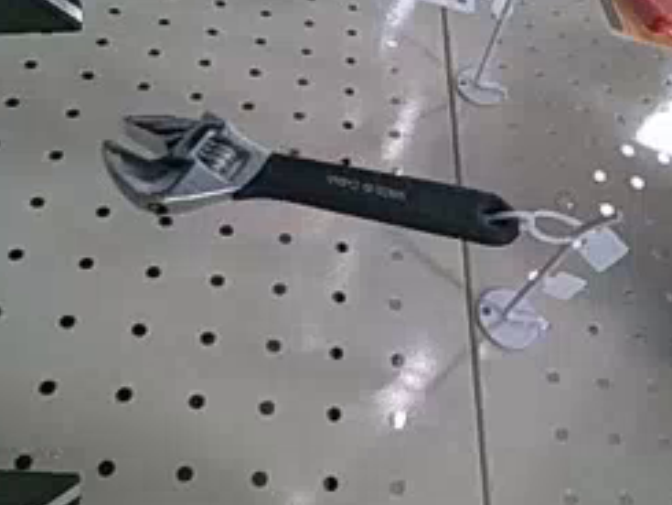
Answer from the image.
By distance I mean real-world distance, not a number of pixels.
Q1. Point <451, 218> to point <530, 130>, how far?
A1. 20.3 cm

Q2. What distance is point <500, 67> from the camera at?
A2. 41.5 cm

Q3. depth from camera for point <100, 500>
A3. 22.2 cm

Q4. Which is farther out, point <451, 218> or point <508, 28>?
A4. point <508, 28>

